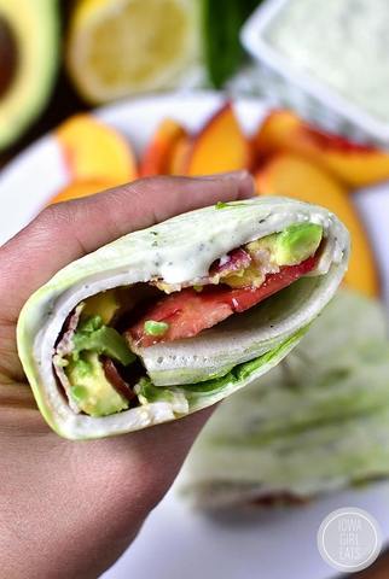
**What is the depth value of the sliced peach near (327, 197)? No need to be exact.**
Close to 0.51 metres.

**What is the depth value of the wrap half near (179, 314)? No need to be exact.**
Close to 0.33 metres.

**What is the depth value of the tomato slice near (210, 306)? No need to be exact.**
Close to 0.33 metres.

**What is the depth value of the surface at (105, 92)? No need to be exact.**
Close to 0.57 metres.

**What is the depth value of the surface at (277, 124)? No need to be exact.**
Close to 0.53 metres.

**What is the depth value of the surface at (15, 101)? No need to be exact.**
Close to 0.54 metres.

